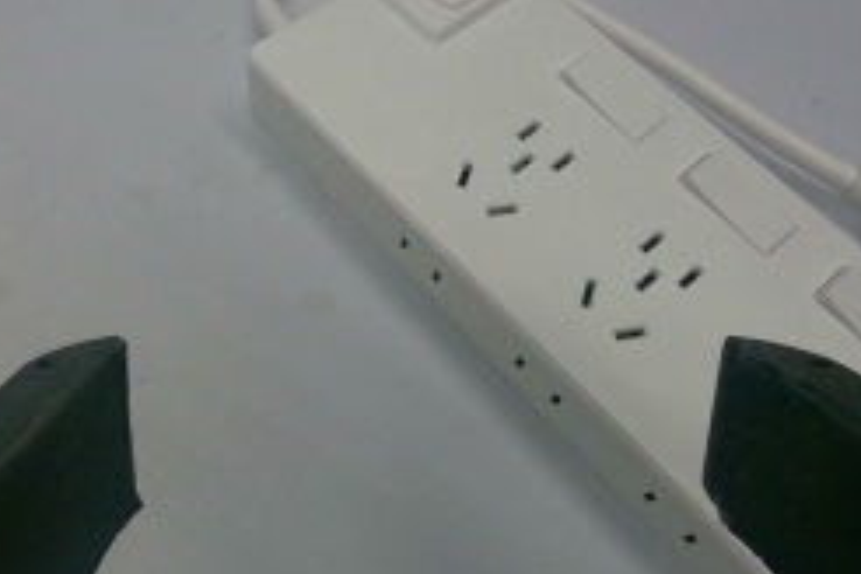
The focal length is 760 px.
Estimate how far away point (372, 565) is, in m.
0.182
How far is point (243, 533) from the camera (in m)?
0.184
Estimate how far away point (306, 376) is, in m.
0.200
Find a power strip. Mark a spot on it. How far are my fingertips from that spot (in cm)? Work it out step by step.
Where the fingertips would meet: pixel (408, 376), depth ≈ 11.2 cm
Power strip: pixel (579, 218), depth ≈ 19.3 cm
Ahead = object depth - fingertip depth = 19.3 - 11.2 = 8.1 cm
Right of the fingertips ≈ 5.0 cm
Down from the fingertips ≈ -3.5 cm
Distance = √(ahead² + right² + down²) = √(8.1² + 5.0² + (-3.5)²) = 10.1 cm
